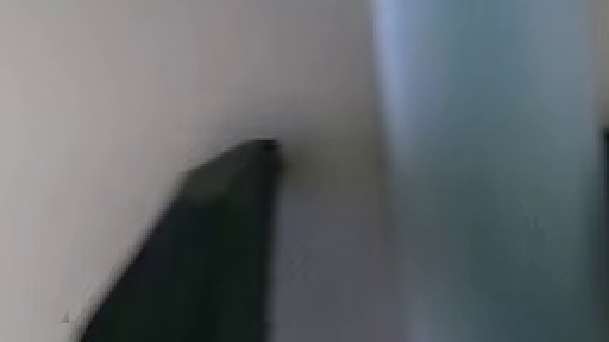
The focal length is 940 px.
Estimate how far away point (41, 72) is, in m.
0.123
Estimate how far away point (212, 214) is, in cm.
9.6
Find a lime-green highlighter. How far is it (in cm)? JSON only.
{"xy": [491, 134], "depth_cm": 11.3}
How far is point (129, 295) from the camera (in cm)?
8.6
